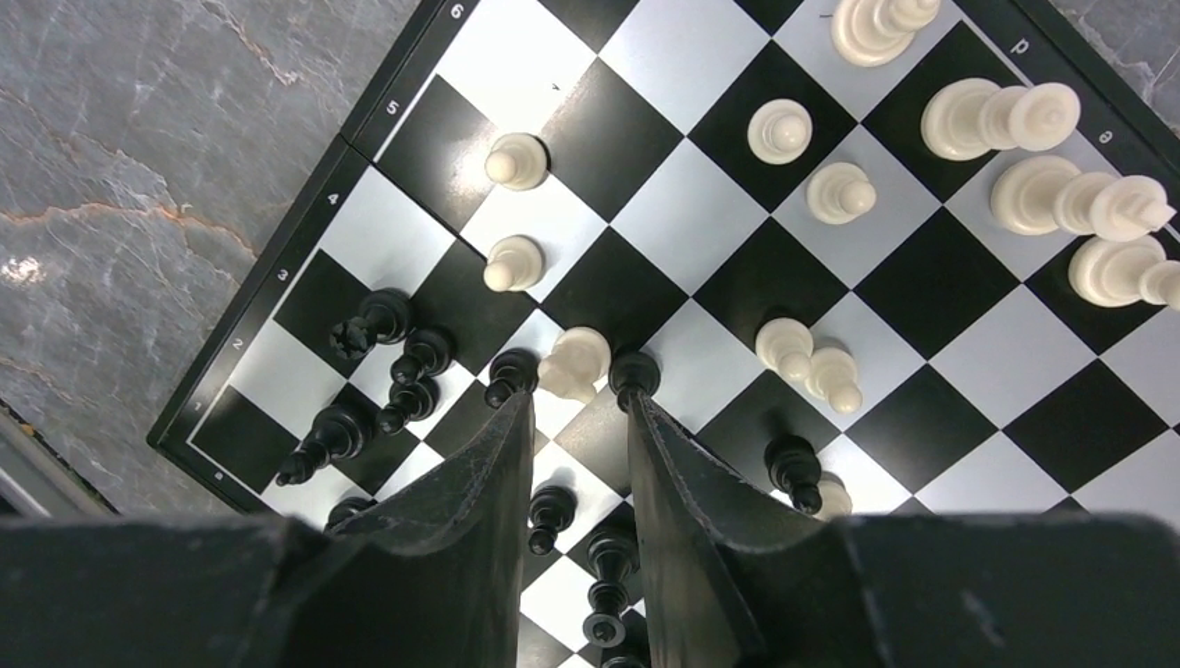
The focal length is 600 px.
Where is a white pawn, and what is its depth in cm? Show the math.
Pixel: (842, 194)
Edge pixels: (826, 168), (852, 219)
Apparent size = sqrt((852 - 826)^2 + (219 - 168)^2) = 57 px
Real size: about 1.5 cm
Distance = focal length * real size / apparent size = 600 * 1.5 / 57 = 15.8 cm
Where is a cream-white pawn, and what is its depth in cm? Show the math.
Pixel: (575, 365)
Edge pixels: (559, 395), (592, 330)
Apparent size = sqrt((592 - 559)^2 + (395 - 330)^2) = 73 px
Real size: about 2.2 cm
Distance = focal length * real size / apparent size = 600 * 2.2 / 73 = 18.1 cm
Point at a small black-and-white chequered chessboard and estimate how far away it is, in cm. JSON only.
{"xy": [1017, 418], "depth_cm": 17.4}
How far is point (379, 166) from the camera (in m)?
0.175
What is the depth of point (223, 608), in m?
0.031
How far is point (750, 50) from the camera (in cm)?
15.3
